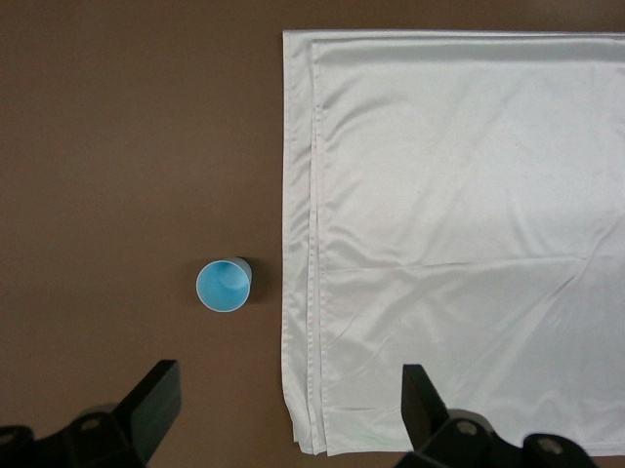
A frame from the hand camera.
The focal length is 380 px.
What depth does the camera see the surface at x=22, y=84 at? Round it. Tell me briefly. Its depth is about 58 cm.
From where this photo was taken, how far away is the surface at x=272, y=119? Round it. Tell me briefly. Somewhere near 59 cm.
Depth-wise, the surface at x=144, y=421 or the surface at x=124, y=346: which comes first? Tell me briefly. The surface at x=144, y=421 sits closer.
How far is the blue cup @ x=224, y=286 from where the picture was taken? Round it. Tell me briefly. I'd estimate 62 cm.
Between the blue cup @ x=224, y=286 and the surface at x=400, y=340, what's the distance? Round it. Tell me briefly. They're about 31 cm apart.
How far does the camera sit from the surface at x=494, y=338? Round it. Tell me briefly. 64 cm or so.
